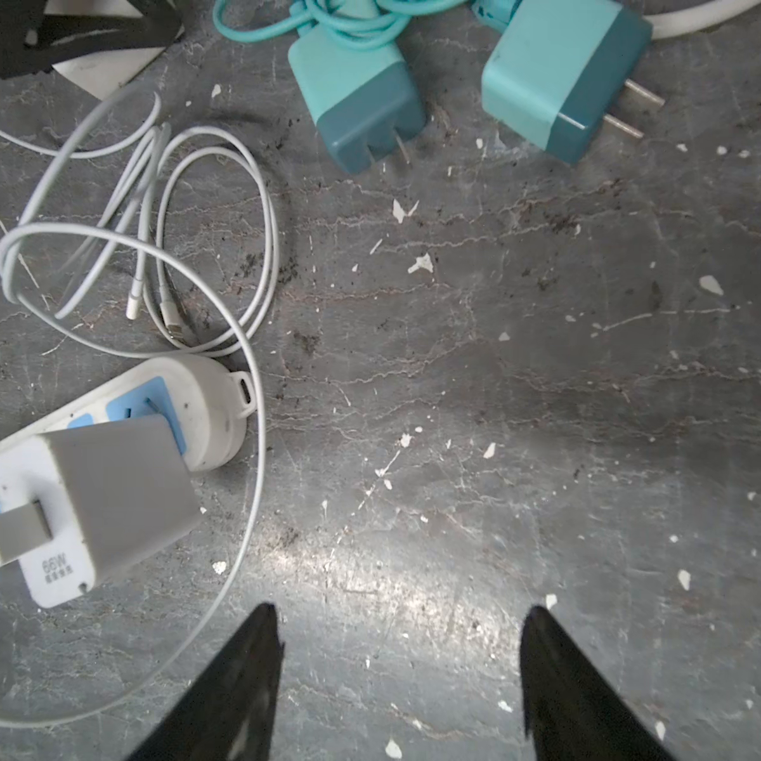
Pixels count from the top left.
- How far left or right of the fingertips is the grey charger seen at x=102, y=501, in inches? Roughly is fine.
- 4 in to the left
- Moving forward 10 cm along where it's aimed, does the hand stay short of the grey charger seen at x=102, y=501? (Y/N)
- N
